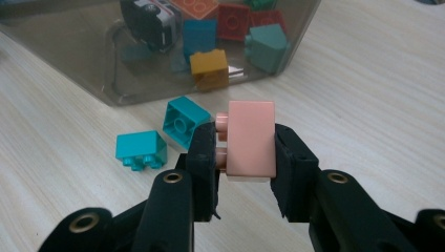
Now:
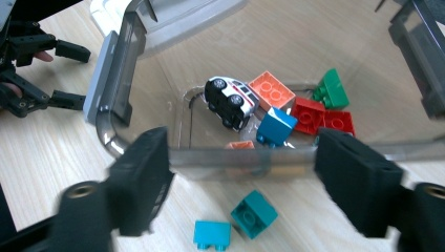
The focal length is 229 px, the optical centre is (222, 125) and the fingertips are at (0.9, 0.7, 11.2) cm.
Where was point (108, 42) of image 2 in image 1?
out of view
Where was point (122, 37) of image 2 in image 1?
out of view
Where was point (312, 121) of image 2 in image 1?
[239, 24]
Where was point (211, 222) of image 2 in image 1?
[134, 133]
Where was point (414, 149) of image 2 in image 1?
out of view
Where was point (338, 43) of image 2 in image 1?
out of view
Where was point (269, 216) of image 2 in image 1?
[198, 115]
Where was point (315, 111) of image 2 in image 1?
[241, 13]
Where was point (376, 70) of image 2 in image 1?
out of view
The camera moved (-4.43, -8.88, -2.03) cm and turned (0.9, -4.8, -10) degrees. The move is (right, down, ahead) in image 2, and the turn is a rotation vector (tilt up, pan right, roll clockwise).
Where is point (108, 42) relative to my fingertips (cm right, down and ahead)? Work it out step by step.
Match in image 1: out of view, so can't triangulate
Depth by eye ≈ 19.3 cm
Right of the camera = (x − centre x) × depth / focal length = (108 − 222) × 19.3 / 229 = -9.6 cm
Down from the camera = (y − centre y) × depth / focal length = (42 − 125) × 19.3 / 229 = -7.0 cm
Offset = (right, down, depth) − fingertips = (-9.6, -7.0, 19.3) − (0.9, 0.7, 11.2) = (-10.5, -7.7, 8.1) cm
Between the fingers? no
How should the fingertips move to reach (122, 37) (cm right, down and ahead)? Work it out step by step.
Match in image 1: out of view, so can't triangulate
Depth by eye ≈ 18.0 cm
Right of the camera = (x − centre x) × depth / focal length = (122 − 222) × 18.0 / 229 = -7.9 cm
Down from the camera = (y − centre y) × depth / focal length = (37 − 125) × 18.0 / 229 = -6.9 cm
Offset = (right, down, depth) − fingertips = (-7.9, -6.9, 18.0) − (0.9, 0.7, 11.2) = (-8.8, -7.6, 6.8) cm
Between the fingers? no
